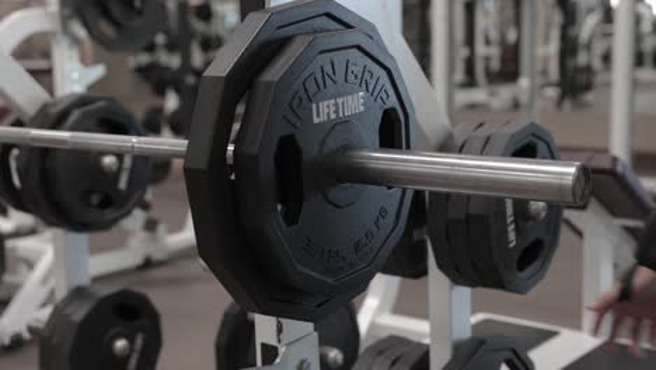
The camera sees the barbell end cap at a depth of 1.62 meters.
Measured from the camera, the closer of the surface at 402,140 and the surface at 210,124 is the surface at 210,124.
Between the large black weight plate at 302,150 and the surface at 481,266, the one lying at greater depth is the surface at 481,266.
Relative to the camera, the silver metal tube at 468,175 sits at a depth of 1.67 meters.
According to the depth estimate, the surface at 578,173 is 1.61 meters from the camera.
